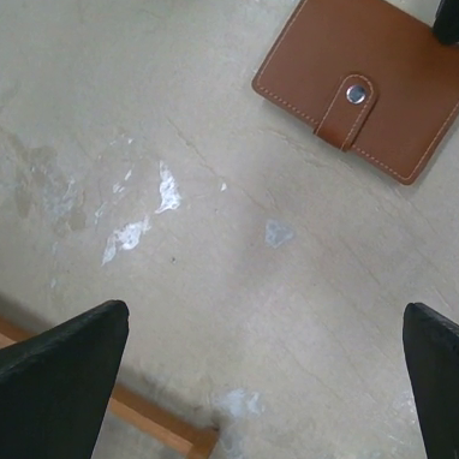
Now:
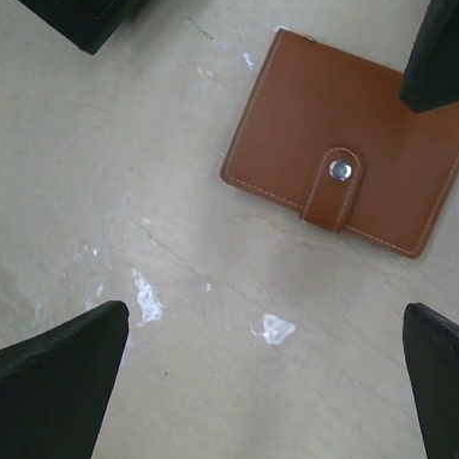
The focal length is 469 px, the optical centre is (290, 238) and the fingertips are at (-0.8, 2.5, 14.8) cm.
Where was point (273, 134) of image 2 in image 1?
[302, 55]
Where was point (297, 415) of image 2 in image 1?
[282, 313]
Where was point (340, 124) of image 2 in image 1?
[362, 55]
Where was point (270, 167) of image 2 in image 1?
[296, 84]
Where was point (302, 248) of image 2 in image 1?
[311, 164]
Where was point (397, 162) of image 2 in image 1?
[405, 97]
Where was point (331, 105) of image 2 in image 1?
[356, 38]
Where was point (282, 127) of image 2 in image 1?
[312, 51]
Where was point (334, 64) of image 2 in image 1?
[366, 5]
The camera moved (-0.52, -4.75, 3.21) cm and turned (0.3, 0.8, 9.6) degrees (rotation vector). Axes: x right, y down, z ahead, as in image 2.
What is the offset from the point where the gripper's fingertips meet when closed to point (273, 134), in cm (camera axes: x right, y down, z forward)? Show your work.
Same point in image 1: (302, 55)
Lens distortion: small
With the camera's turn undone = (302, 55) rotated by (-0.3, -0.8, -9.6) degrees = (265, 59)
Parallax in y = 59 - 134 = -75 px
Pixels from centre = 59 - 238 = -179 px
Depth = (focal length * move down - pixels from centre * move ahead) / parallax = (469 * (-4.75) - (-179) * 3.21) / (-75) = (-2227.75 - (-574.59)) / (-75) = -1653.16 / (-75) = 22.0 cm
Right of the camera = (x - centre x) * depth / focal length = (273 - 290) * 22.0 / 469 = -0.8 cm
Down from the camera = (y - centre y) * depth / focal length = (134 - 238) * 22.0 / 469 = -4.9 cm
Offset = (right, down, depth) - fingertips = (-0.8, -4.9, 22.0) - (-0.8, 2.5, 14.8) = (0.0, -7.4, 7.2) cm
Would the fingertips close on that exact spot? no
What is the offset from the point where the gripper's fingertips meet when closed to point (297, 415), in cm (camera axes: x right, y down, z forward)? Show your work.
Same point in image 1: (282, 313)
Lens distortion: small
With the camera's turn undone = (282, 313) rotated by (-0.3, -0.8, -9.6) degrees = (288, 316)
Parallax in y = 316 - 415 = -99 px
Pixels from centre = 316 - 238 = 78 px
Depth = (focal length * move down - pixels from centre * move ahead) / parallax = (469 * (-4.75) - 78 * 3.21) / (-99) = (-2227.75 - 250.38) / (-99) = -2478.13 / (-99) = 25.0 cm
Right of the camera = (x - centre x) * depth / focal length = (297 - 290) * 25.0 / 469 = 0.4 cm
Down from the camera = (y - centre y) * depth / focal length = (415 - 238) * 25.0 / 469 = 9.4 cm
Offset = (right, down, depth) - fingertips = (0.4, 9.4, 25.0) - (-0.8, 2.5, 14.8) = (1.2, 6.9, 10.2) cm
Would the fingertips close on that exact spot? no
